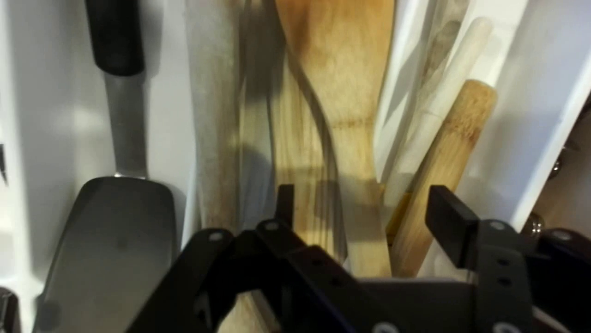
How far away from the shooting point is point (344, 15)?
166 mm

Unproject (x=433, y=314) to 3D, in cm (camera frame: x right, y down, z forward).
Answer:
(3.4, 3.6, 8.4)

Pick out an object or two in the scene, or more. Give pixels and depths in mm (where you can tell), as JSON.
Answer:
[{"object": "wooden spatula", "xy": [344, 78], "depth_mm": 173}, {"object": "black turner", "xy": [111, 244]}]

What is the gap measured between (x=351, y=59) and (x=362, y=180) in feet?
0.206

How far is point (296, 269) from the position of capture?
9.1 cm

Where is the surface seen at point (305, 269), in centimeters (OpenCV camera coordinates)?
(0.2, 2.7, 9.1)

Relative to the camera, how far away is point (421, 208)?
204 mm

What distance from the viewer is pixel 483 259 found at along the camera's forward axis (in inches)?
3.76

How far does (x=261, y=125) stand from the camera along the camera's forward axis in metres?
0.190

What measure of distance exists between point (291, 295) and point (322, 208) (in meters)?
0.094

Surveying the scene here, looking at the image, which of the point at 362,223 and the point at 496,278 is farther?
the point at 362,223

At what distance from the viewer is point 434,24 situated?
0.192 metres

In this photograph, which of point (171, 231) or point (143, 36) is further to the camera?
point (171, 231)

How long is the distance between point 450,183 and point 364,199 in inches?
2.38

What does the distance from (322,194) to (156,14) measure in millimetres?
141

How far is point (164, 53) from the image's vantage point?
0.206 m

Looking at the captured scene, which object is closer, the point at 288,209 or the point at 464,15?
the point at 288,209

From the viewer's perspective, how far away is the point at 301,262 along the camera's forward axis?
9.4 cm
